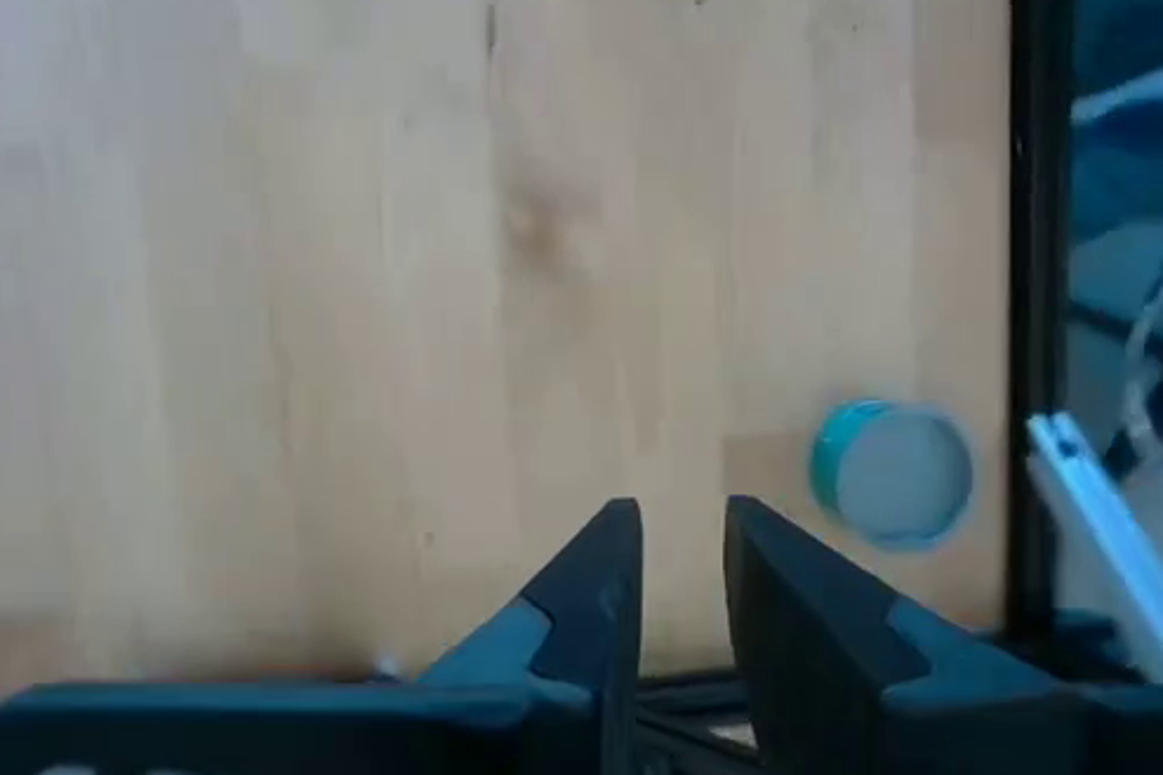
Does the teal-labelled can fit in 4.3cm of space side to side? No
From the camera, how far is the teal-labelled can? The distance between the camera and the teal-labelled can comes out to 32.6cm.
